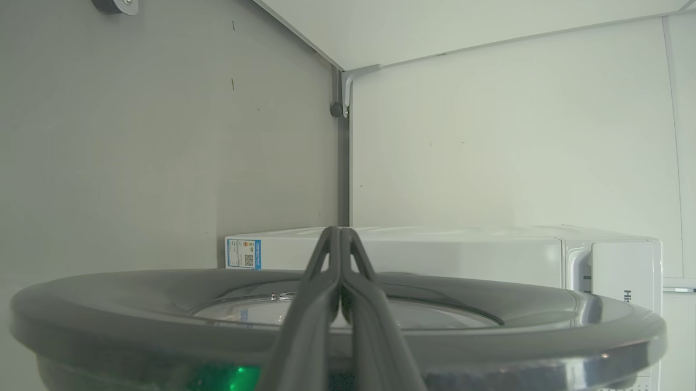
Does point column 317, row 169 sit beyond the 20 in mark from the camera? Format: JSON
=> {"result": true}
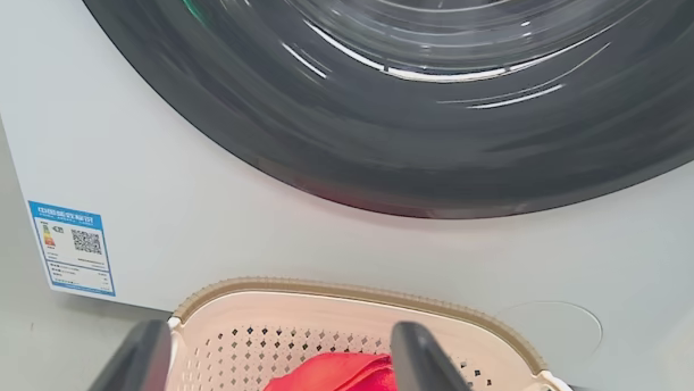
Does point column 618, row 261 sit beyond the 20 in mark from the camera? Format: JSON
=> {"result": false}
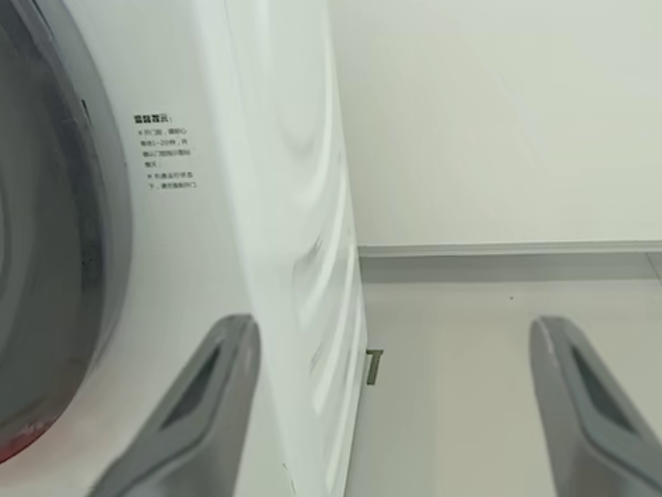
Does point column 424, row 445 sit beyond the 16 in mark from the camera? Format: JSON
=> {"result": true}
